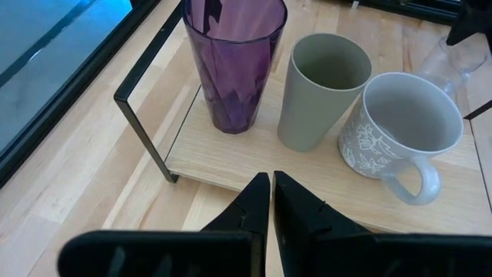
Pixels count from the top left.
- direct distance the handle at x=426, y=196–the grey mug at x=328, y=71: 0.151 meters
